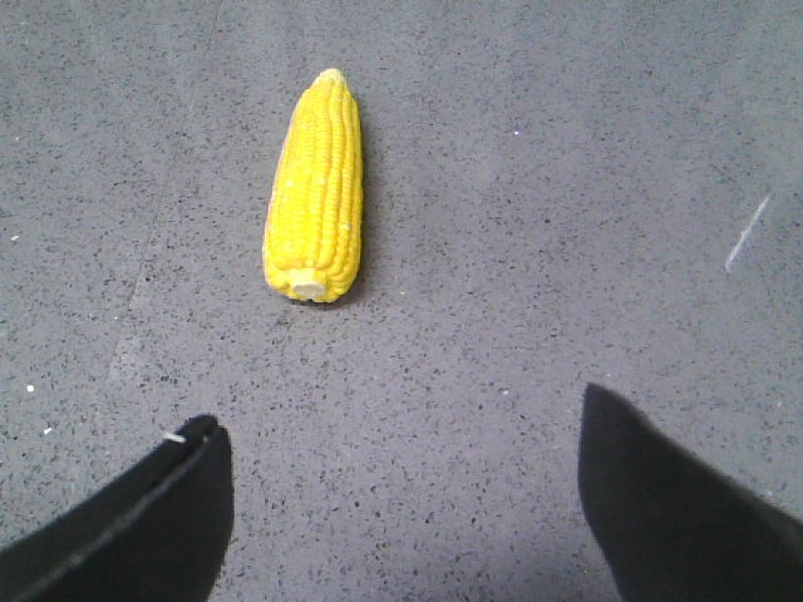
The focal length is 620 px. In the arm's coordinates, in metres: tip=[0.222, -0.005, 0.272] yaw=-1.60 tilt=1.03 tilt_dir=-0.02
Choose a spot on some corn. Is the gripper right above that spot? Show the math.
Corn: pixel (315, 188)
Spot straight below the gripper: below the image
Gap right in the image ~ -0.050 m
Gap up in the image ~ 0.199 m
Image right, in the arm's axes = (cos(yaw), sin(yaw)) = (cos(-1.60), sin(-1.60)) = (-0.029, -1.000)
Image up, in the arm's axes = (-sin(yaw), cos(yaw)) = (1.000, -0.029)
Move = gap right * image right + gap up * image up = -0.050 * (-0.029, -1.000) + 0.199 * (1.000, -0.029) = (0.200, 0.044) m
Target = tip + move = (0.222, -0.005) + (0.200, 0.044) = (0.422, 0.039) m
Length of the move = sqrt(0.200**2 + 0.044**2) = 0.205 m
Lined up (within 0.02 m)? 0.205 >= 0.02, so no
